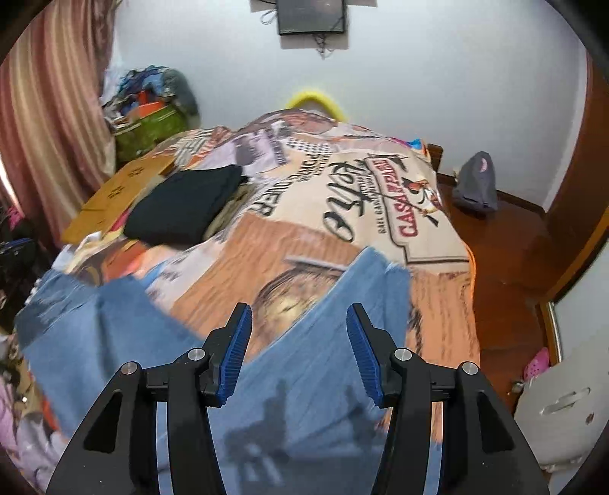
Where along the depth axis is the bedspread at pixel (380,213), counting from the camera?
[A] 181 cm [B] 388 cm [C] 40 cm [D] 85 cm
C
At what distance from the camera does point (360,349) appear?
[A] 9 cm [B] 18 cm
A
Which sits closer to the camera, point (203,227) or point (471,373), in this frame?
[A] point (203,227) [B] point (471,373)
B
Measure how far point (360,349) and point (197,377) are from each other.
[A] 6 cm [B] 9 cm
A
is point (197,377) behind point (245,197) depth-wise
[A] No [B] Yes
A
